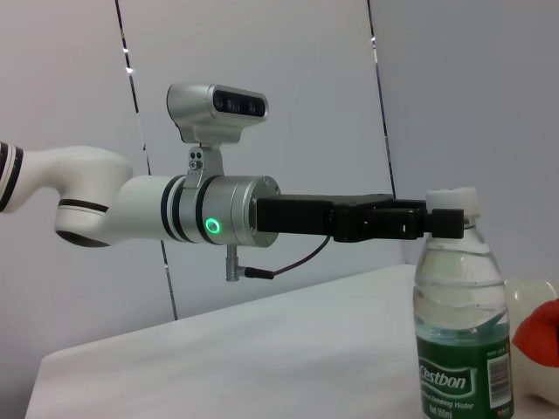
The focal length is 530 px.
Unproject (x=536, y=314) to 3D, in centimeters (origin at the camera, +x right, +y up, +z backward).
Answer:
(20.1, -8.3, -42.7)

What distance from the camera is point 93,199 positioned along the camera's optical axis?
455 millimetres

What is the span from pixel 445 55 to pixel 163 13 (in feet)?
1.368

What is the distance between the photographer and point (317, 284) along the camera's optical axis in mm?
899

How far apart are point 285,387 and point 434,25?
0.546 m

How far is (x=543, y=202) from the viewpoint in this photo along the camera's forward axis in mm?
641

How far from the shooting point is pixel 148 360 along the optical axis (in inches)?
25.94

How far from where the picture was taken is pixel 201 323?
779 millimetres

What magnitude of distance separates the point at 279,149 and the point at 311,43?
0.601 ft

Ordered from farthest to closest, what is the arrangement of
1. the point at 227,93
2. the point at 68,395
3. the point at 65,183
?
1. the point at 68,395
2. the point at 65,183
3. the point at 227,93

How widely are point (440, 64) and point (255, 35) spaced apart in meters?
0.290

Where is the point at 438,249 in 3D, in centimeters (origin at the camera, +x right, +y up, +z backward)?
(9.8, -2.5, -34.2)

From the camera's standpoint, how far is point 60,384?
625mm

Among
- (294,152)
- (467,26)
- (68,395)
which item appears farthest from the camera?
(294,152)

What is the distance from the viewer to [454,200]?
0.334 m

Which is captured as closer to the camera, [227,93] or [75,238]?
[227,93]

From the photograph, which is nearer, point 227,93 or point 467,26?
point 227,93

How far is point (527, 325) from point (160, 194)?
0.313 meters

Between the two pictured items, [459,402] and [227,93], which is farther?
[227,93]

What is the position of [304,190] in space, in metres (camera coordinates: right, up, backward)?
(0.032, 0.034, -0.887)

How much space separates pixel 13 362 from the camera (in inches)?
29.81

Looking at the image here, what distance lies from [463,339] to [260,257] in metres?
0.564

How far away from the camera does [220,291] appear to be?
85.9cm
